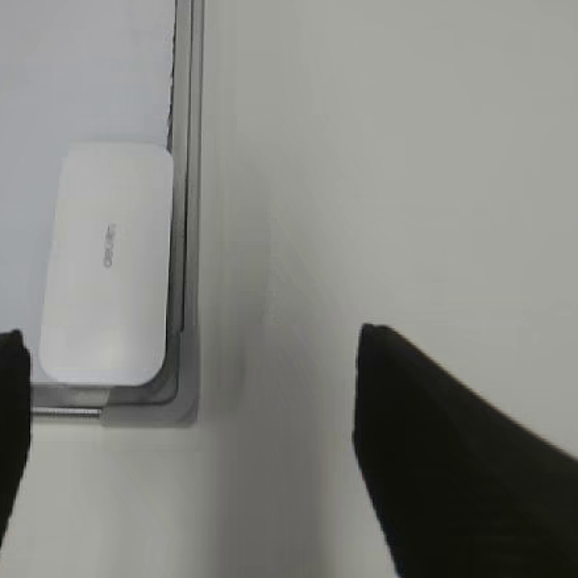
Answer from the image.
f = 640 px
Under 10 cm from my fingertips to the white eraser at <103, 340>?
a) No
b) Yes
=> a
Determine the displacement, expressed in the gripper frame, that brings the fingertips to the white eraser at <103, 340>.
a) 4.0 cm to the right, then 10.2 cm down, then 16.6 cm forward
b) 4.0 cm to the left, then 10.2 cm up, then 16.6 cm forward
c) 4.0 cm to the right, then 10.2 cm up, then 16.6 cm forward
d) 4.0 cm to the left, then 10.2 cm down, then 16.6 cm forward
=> d
